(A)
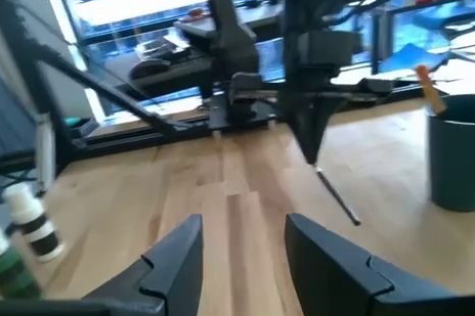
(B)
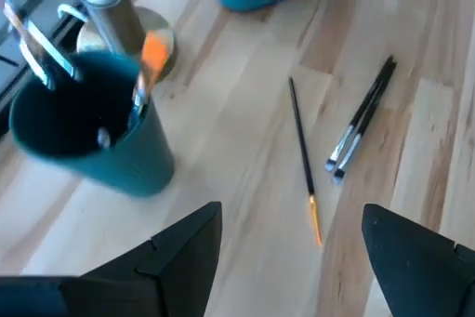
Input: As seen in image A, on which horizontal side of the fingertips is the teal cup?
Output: right
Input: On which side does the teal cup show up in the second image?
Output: left
